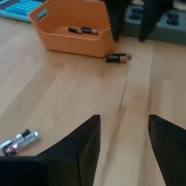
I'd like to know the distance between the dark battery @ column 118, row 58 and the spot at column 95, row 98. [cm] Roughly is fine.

12 cm

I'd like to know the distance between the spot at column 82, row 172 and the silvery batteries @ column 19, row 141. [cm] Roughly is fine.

20 cm

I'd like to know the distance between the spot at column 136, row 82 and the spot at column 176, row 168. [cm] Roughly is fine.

27 cm

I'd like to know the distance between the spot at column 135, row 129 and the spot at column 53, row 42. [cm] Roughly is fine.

27 cm

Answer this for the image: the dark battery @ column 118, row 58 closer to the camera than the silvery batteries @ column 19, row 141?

no

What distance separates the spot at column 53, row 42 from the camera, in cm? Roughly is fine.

40 cm

